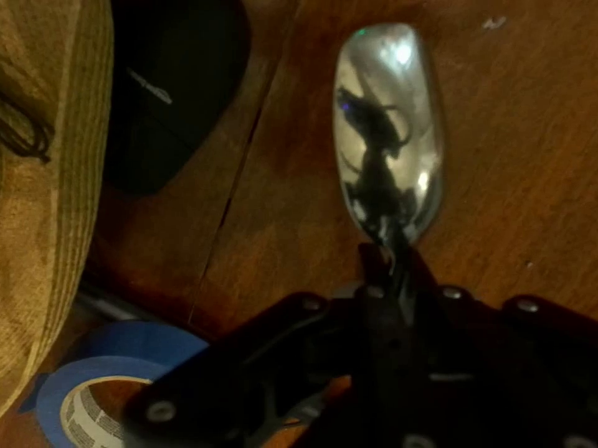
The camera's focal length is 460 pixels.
<question>How much distance separates the camera from the point at x=152, y=98? Answer in a sentence.</question>
<answer>The point at x=152, y=98 sits about 0.197m away.</answer>
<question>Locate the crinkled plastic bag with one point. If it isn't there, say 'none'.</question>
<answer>none</answer>
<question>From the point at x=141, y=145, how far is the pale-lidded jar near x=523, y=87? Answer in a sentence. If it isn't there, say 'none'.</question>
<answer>none</answer>
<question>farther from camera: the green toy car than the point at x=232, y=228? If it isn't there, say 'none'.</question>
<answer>none</answer>
<question>What depth would a depth sensor at the camera report for the silver spoon? Tell me briefly. If it isn't there, say 'none'.</question>
<answer>Looks like 0.143m.</answer>
